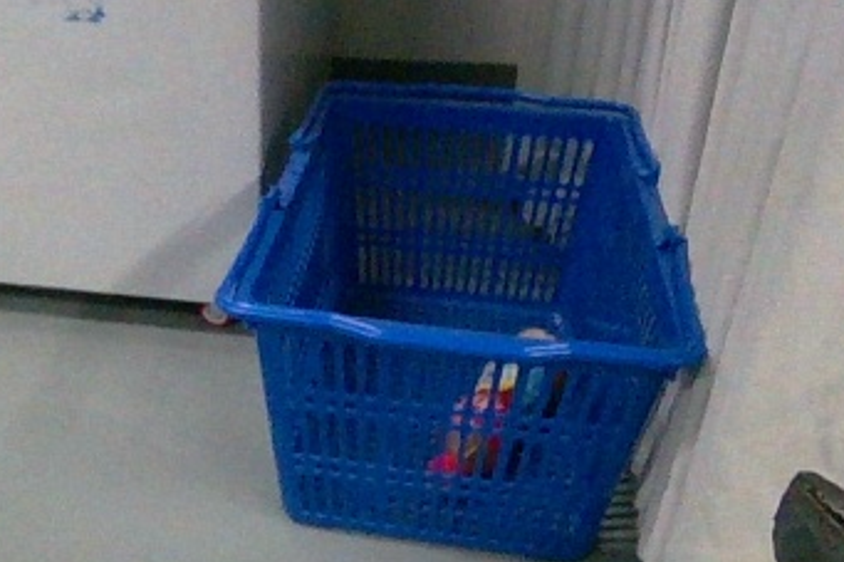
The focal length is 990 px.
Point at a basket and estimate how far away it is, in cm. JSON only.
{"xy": [436, 224], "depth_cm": 104.0}
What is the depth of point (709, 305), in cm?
65.9
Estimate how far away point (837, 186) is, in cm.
51.9
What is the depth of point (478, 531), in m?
0.80
